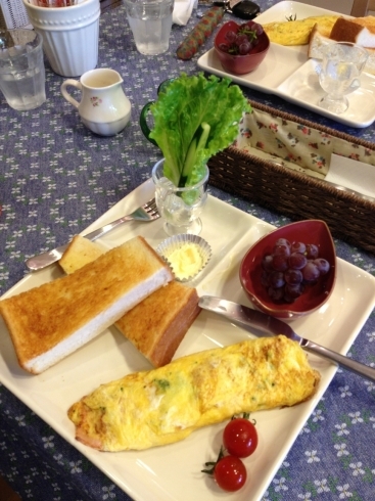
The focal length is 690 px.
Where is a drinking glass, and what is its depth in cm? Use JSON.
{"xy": [180, 202], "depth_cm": 57.4}
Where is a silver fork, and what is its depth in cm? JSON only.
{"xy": [95, 234], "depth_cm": 57.2}
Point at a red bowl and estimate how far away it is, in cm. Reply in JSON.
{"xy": [311, 291], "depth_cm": 53.4}
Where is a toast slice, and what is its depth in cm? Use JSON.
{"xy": [150, 313], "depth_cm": 51.3}
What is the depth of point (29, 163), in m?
0.671
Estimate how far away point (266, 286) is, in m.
0.532
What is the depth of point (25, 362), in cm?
48.4
